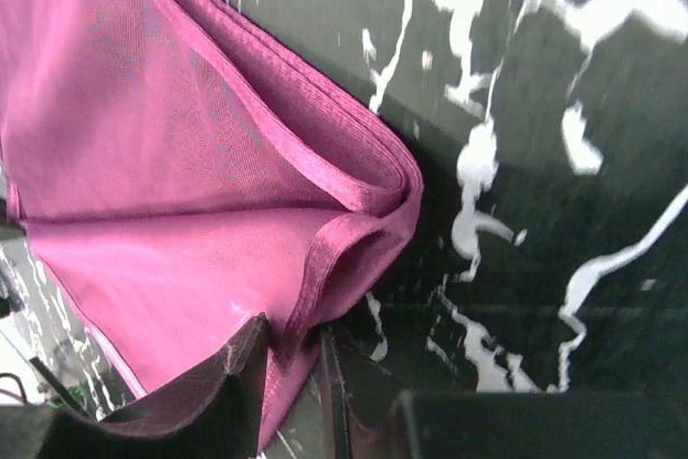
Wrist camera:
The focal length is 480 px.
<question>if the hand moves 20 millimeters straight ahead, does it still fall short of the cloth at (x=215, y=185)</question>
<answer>Yep.</answer>
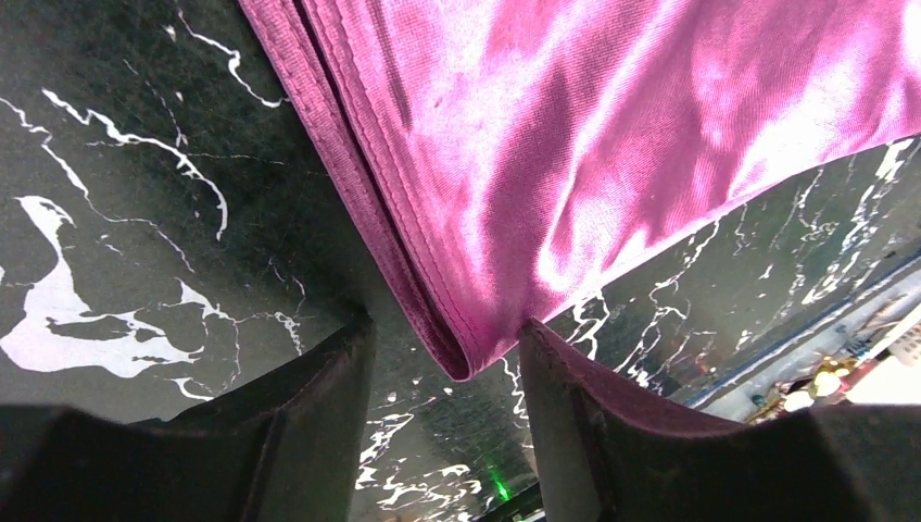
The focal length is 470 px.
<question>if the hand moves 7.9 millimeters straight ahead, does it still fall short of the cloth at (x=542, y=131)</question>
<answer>Yep.</answer>
